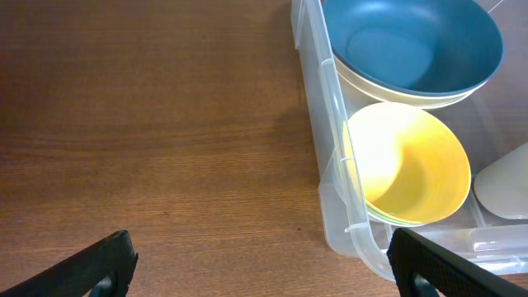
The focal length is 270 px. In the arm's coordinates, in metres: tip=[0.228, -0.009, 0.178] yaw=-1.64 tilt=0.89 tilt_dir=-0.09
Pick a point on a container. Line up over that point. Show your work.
Container: pixel (487, 120)
Going straight down, the gripper lands at: (256, 262)
Offset right in the picture ~ 0.299 m
Offset up in the picture ~ 0.177 m
Picture right, in the arm's axes = (cos(yaw), sin(yaw)) = (cos(-1.64), sin(-1.64)) = (-0.069, -0.998)
Picture up, in the arm's axes = (-sin(yaw), cos(yaw)) = (0.998, -0.069)
Move = offset right * picture right + offset up * picture up = 0.299 * (-0.069, -0.998) + 0.177 * (0.998, -0.069) = (0.156, -0.311) m
New position = tip + move = (0.228, -0.009) + (0.156, -0.311) = (0.384, -0.320) m
Distance to move = sqrt(0.156**2 + (-0.311)**2) = 0.348 m
Lined up already (within 0.02 m)? 0.348 >= 0.02, so no
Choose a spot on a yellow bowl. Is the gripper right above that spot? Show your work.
Yellow bowl: pixel (411, 157)
Going straight down, the gripper lands at: (256, 262)
Offset right in the picture ~ 0.170 m
Offset up in the picture ~ 0.110 m
Picture right, in the arm's axes = (cos(yaw), sin(yaw)) = (cos(-1.64), sin(-1.64)) = (-0.069, -0.998)
Picture up, in the arm's axes = (-sin(yaw), cos(yaw)) = (0.998, -0.069)
Move = offset right * picture right + offset up * picture up = 0.170 * (-0.069, -0.998) + 0.110 * (0.998, -0.069) = (0.098, -0.177) m
New position = tip + move = (0.228, -0.009) + (0.098, -0.177) = (0.326, -0.186) m
Distance to move = sqrt(0.098**2 + (-0.177)**2) = 0.202 m
Lined up (within 0.02 m)? 0.202 >= 0.02, so no
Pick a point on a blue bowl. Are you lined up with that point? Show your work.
Blue bowl: pixel (421, 45)
Going straight down, the gripper lands at: (256, 262)
Offset right in the picture ~ 0.217 m
Offset up in the picture ~ 0.274 m
Picture right, in the arm's axes = (cos(yaw), sin(yaw)) = (cos(-1.64), sin(-1.64)) = (-0.069, -0.998)
Picture up, in the arm's axes = (-sin(yaw), cos(yaw)) = (0.998, -0.069)
Move = offset right * picture right + offset up * picture up = 0.217 * (-0.069, -0.998) + 0.274 * (0.998, -0.069) = (0.258, -0.235) m
New position = tip + move = (0.228, -0.009) + (0.258, -0.235) = (0.486, -0.244) m
Distance to move = sqrt(0.258**2 + (-0.235)**2) = 0.349 m
Lined up (within 0.02 m)? 0.349 >= 0.02, so no
